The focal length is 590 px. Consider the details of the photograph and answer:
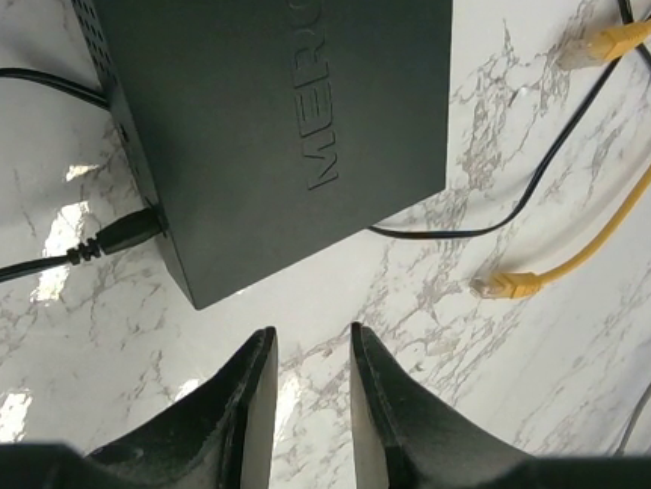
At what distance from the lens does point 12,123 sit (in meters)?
0.149

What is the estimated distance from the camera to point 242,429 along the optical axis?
8.7cm

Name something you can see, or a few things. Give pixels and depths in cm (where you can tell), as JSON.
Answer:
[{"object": "box", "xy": [278, 65], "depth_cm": 15.3}, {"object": "thin black cord", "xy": [112, 239]}]

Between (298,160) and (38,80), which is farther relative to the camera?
(298,160)

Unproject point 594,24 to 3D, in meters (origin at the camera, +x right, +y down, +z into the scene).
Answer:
(0.117, -0.096, 0.261)

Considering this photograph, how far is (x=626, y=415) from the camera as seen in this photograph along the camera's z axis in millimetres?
649

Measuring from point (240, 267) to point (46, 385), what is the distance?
81 mm

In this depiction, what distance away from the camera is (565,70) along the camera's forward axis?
257 millimetres

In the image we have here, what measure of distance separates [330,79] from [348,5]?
0.019m

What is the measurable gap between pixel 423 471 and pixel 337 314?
202mm

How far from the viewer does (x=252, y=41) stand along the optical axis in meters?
0.145

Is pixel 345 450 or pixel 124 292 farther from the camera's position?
pixel 345 450

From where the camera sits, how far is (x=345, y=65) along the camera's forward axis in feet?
0.540

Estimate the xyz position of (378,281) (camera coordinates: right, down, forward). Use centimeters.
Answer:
(2.4, 1.7, 26.8)

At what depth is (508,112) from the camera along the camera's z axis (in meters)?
0.259

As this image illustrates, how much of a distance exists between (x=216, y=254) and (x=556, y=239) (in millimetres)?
239

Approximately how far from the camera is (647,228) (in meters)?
0.411

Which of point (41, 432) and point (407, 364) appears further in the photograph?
point (407, 364)
